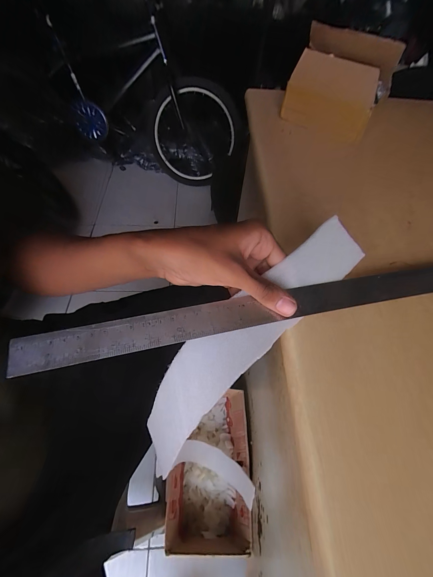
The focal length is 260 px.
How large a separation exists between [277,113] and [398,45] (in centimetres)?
17.1

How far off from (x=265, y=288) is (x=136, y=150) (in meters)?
1.56

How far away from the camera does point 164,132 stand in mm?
1378

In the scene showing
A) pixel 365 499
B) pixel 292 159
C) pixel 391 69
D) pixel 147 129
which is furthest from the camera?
pixel 147 129

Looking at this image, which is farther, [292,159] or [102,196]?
[102,196]

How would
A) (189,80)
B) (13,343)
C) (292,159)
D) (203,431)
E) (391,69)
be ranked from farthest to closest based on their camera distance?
(189,80), (203,431), (292,159), (391,69), (13,343)

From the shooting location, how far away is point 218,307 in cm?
22.0

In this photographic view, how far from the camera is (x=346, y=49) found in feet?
1.22

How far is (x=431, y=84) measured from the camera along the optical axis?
91.8cm

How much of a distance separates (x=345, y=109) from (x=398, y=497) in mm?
483

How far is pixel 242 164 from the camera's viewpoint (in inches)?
57.51

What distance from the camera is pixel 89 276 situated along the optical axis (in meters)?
0.26

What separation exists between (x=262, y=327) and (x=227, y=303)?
35mm

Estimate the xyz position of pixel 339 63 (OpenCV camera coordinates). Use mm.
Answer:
(180, -331, 383)

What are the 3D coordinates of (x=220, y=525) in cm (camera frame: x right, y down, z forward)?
(0.9, 53.2, 58.5)

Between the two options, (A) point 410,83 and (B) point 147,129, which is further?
(B) point 147,129

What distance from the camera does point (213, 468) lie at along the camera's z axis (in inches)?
23.79

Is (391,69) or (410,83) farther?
(410,83)

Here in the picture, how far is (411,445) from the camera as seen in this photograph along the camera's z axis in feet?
0.61

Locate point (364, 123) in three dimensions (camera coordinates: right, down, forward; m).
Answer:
(0.226, -0.253, 0.398)

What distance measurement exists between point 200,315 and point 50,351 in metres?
0.12

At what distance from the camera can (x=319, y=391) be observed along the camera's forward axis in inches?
8.03
